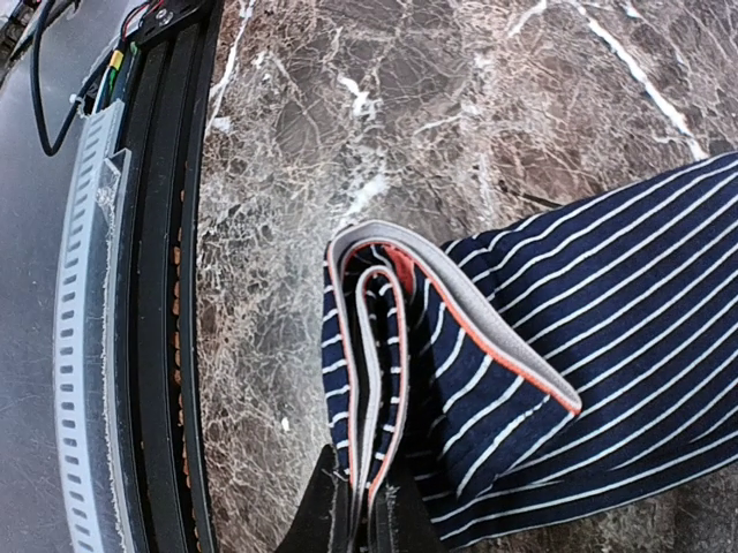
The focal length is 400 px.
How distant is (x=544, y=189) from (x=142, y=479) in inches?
8.43

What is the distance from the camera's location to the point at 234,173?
0.170 meters

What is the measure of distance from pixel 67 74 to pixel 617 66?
45.4 cm

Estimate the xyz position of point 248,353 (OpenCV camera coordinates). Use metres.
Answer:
(-0.043, 0.030, 0.147)

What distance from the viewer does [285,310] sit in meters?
0.146

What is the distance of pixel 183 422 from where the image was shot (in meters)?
0.152

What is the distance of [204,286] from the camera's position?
162 mm

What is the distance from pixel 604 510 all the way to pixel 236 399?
137mm

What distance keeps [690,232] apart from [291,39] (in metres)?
0.197

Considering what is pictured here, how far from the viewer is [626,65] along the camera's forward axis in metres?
0.119

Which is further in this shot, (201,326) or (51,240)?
(51,240)

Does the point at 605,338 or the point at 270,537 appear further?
the point at 270,537

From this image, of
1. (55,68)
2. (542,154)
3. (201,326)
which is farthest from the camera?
(55,68)

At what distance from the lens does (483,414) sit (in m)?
0.090

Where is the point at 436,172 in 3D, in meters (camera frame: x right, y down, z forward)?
(0.028, -0.038, 0.137)

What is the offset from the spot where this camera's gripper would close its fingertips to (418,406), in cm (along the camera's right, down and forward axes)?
(1.5, -1.8, 0.4)

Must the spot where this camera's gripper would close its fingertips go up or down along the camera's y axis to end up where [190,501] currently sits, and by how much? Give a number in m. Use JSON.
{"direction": "down", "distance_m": 0.049}

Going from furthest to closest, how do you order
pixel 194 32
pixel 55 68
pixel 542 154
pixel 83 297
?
pixel 55 68
pixel 194 32
pixel 83 297
pixel 542 154

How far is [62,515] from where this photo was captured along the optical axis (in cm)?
16.7

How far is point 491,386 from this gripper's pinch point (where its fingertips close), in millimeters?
41

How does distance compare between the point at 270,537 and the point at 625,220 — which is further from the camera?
the point at 270,537

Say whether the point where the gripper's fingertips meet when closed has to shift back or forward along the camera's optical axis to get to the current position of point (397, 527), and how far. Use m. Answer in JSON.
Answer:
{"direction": "back", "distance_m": 0.033}

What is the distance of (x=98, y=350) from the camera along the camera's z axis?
0.577ft

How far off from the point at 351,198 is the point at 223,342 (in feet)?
0.252

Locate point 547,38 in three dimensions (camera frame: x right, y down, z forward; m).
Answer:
(0.080, -0.100, 0.132)

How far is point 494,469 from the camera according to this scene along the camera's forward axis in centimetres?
8.6
